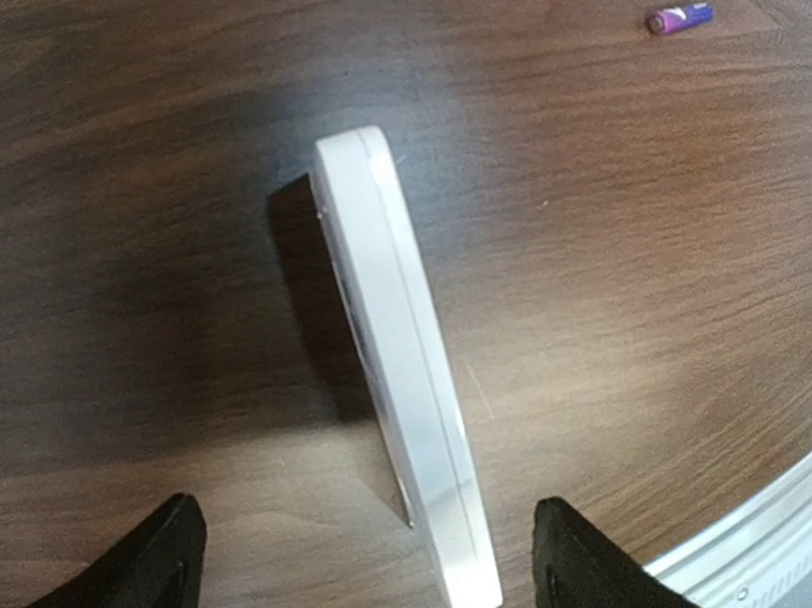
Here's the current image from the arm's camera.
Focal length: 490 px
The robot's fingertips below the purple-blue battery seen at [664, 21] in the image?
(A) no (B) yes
(B) yes
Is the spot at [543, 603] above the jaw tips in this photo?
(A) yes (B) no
(B) no
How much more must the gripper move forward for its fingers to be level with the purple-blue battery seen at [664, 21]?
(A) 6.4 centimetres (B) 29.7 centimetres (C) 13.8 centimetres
(C) 13.8 centimetres
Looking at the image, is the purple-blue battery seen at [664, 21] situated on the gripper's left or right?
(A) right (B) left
(A) right
